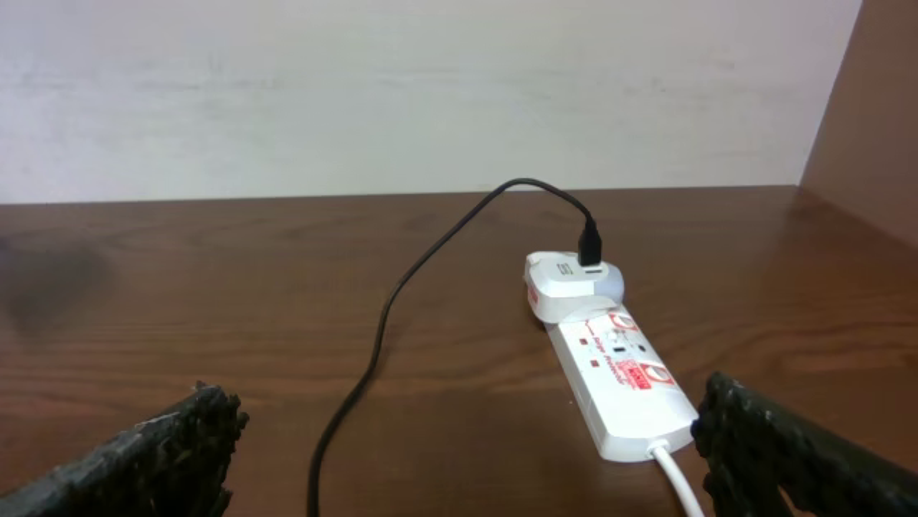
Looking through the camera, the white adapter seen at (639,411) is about 27.7 centimeters away.
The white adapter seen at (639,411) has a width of 6.4 centimeters.
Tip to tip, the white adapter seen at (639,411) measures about 15.7 centimeters.
